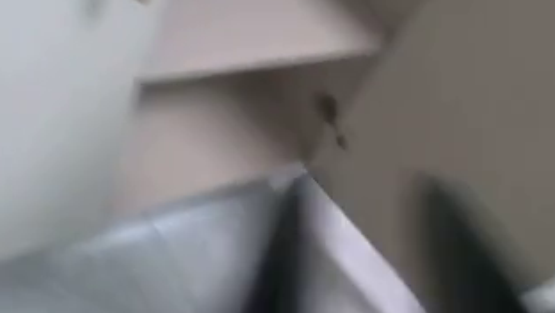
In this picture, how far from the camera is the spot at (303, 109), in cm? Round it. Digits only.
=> 99
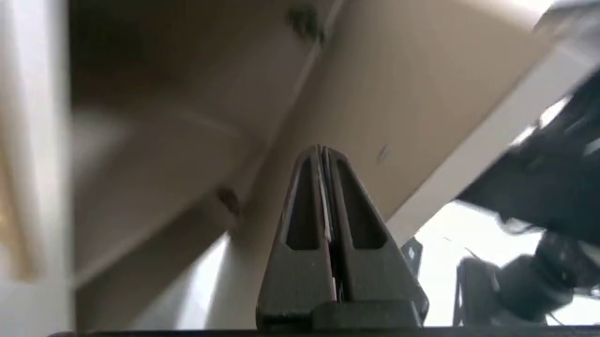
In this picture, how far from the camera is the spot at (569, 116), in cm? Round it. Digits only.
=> 19
